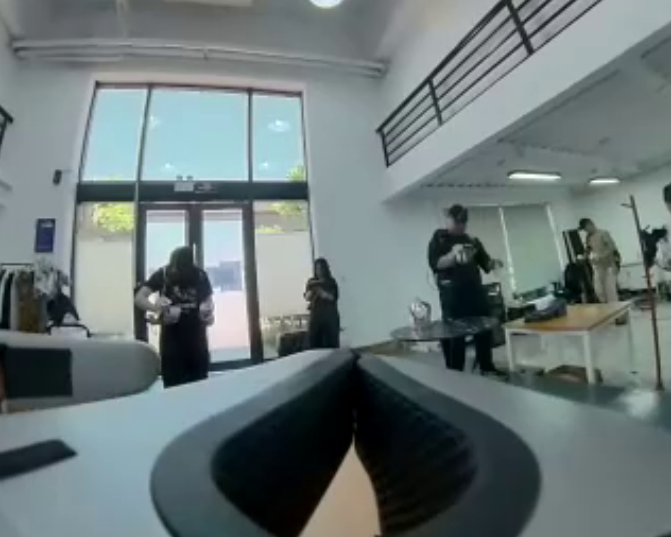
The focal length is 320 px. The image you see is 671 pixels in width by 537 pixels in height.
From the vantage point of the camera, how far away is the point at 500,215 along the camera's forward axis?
15.596 ft

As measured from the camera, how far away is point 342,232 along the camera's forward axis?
156.50 inches

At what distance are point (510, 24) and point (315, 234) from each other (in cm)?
302.6

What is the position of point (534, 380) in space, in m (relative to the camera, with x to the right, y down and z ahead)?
(1.495, 0.934, 2.232)

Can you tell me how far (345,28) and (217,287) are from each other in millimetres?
4048

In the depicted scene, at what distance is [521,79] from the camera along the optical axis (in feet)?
5.934

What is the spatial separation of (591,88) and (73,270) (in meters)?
5.411

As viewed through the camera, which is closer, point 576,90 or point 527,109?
point 576,90

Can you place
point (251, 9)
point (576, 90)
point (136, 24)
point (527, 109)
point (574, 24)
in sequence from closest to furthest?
1. point (574, 24)
2. point (576, 90)
3. point (527, 109)
4. point (136, 24)
5. point (251, 9)

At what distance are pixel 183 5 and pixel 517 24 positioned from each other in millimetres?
4214

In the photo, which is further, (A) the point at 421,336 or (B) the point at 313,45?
(B) the point at 313,45

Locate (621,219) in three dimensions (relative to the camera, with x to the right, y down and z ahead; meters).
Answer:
(4.833, -0.600, 4.221)

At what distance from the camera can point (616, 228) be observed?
14.194 ft

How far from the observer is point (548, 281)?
4.946 meters

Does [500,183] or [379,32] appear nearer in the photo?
[379,32]

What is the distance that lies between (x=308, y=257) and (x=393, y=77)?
2657mm

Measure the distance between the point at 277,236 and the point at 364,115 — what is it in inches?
81.82

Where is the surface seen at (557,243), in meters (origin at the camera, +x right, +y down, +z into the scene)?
(4.017, -0.314, 5.063)

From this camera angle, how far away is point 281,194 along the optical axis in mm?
3950

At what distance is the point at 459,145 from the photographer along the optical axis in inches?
102.16

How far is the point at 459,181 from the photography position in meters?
4.102

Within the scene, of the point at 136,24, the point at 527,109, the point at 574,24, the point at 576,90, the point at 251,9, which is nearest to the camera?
the point at 574,24

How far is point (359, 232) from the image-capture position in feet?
13.207
